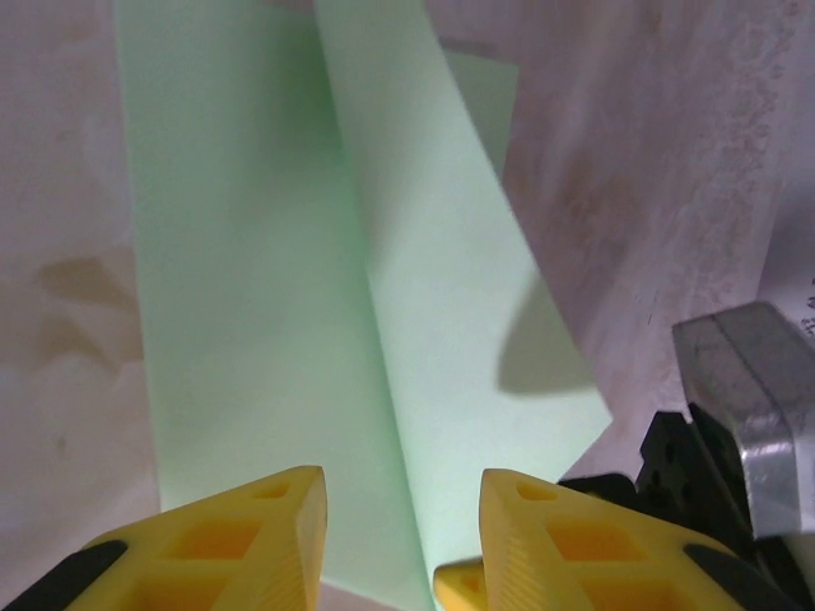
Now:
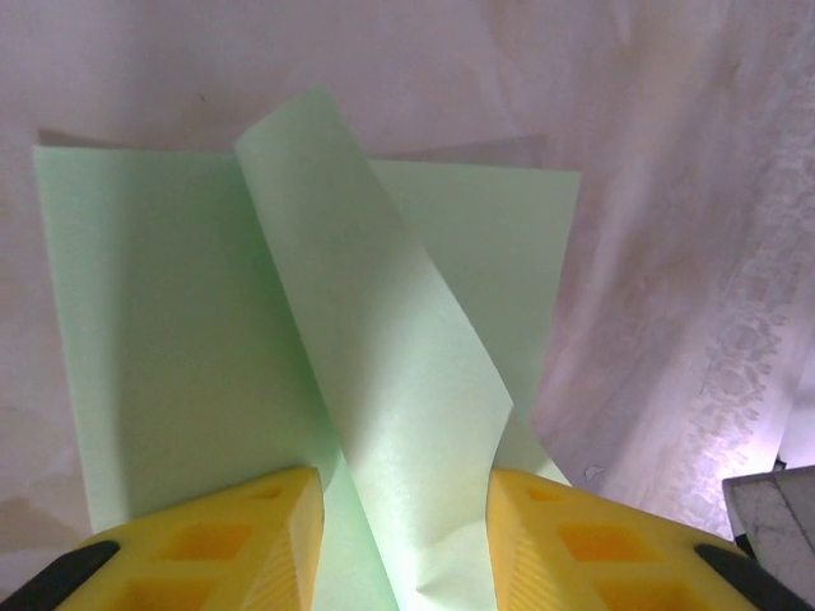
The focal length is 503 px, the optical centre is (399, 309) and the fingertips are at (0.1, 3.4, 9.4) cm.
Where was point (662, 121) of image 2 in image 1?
[595, 57]
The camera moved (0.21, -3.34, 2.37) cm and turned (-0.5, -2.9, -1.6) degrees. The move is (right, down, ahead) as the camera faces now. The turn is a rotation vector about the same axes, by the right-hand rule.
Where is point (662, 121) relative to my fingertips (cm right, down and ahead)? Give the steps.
Same point in image 1: (595, 57)
Lens distortion: small
Corrected for the turn = (595, 57) rotated by (0.5, 2.9, 1.6) degrees = (633, 52)
Parallax in y = 52 - 121 = -69 px
Pixels from centre = 52 - 309 = -257 px
Depth = (focal length * move down - pixels from centre * move ahead) / parallax = (503 * (-3.34) - (-257) * 2.37) / (-69) = (-1680.02 - (-609.09)) / (-69) = -1070.93 / (-69) = 15.5 cm
Right of the camera = (x - centre x) * depth / focal length = (662 - 399) * 15.5 / 503 = 8.1 cm
Down from the camera = (y - centre y) * depth / focal length = (121 - 309) * 15.5 / 503 = -5.8 cm
From the fingertips = (right, down, depth) - fingertips = (8.1, -5.8, 15.5) - (0.1, 3.4, 9.4) = (8.0, -9.2, 6.1) cm
Would the fingertips close on that exact spot? no
